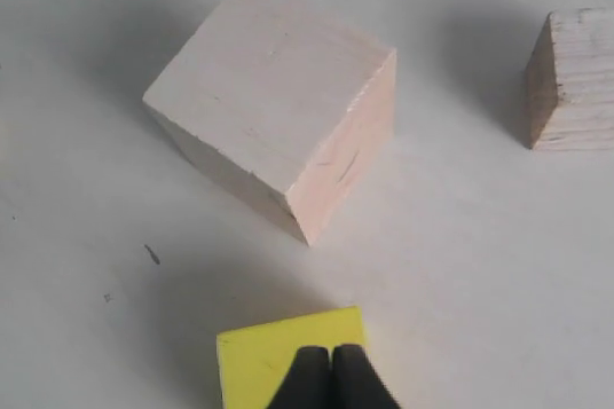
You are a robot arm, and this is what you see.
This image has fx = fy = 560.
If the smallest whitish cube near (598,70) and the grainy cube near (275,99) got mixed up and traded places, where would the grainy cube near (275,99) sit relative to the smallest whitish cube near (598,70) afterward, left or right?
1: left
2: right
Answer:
2: right
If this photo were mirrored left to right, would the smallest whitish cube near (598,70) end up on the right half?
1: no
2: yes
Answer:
1: no
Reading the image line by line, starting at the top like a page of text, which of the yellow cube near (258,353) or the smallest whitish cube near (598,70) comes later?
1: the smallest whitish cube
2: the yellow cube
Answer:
2: the yellow cube
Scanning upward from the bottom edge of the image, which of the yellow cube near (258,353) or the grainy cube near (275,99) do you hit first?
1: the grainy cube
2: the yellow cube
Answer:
2: the yellow cube
